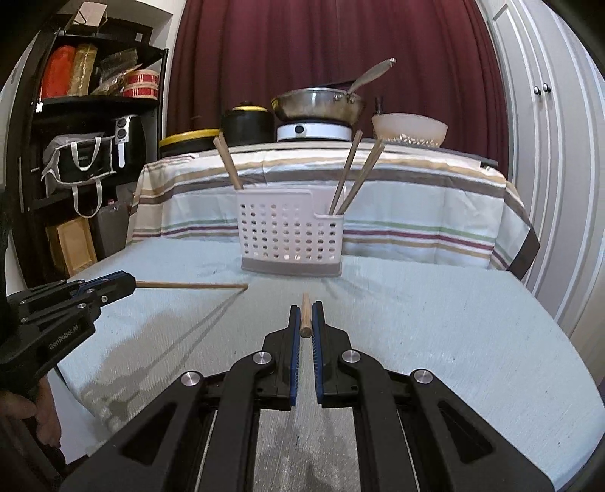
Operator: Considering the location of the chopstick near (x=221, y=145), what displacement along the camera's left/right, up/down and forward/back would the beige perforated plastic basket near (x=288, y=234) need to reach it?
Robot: Left: 4.4 inches, up: 5.9 inches, back: 1.5 inches
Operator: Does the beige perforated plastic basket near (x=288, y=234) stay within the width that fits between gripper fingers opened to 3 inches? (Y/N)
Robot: N
